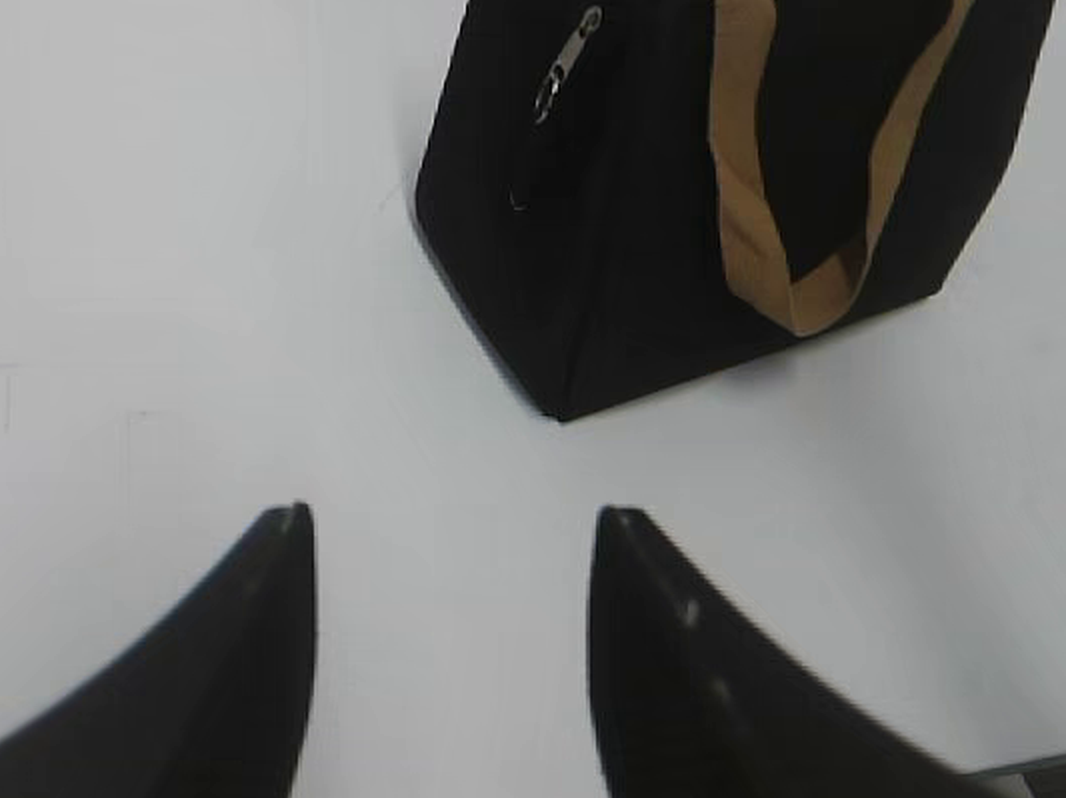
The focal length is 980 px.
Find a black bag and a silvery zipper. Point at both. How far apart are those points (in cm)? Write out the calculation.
Black bag: at (675, 165), depth ~ 33.9 cm
Silvery zipper: at (569, 65), depth ~ 34.6 cm
Offset across the image ~ 5.1 cm
Depth offset = 34.6 - 33.9 = 0.7 cm
Total distance = sqrt(offset across the image**2 + depth offset**2) = sqrt(5.1**2 + 0.7**2) = 5.1 cm
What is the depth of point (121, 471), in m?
0.401
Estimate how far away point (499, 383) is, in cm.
44.3
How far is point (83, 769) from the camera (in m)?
0.067
